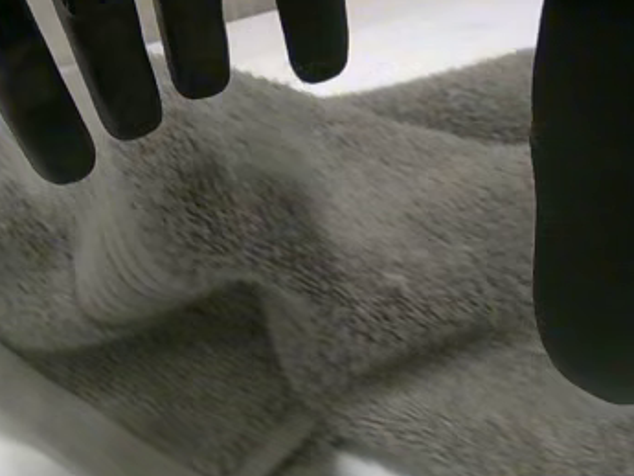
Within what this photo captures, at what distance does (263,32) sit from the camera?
28.38 inches

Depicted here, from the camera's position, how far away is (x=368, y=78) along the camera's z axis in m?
0.610

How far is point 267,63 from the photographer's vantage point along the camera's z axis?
66.2 centimetres

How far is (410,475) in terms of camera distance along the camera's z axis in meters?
0.304
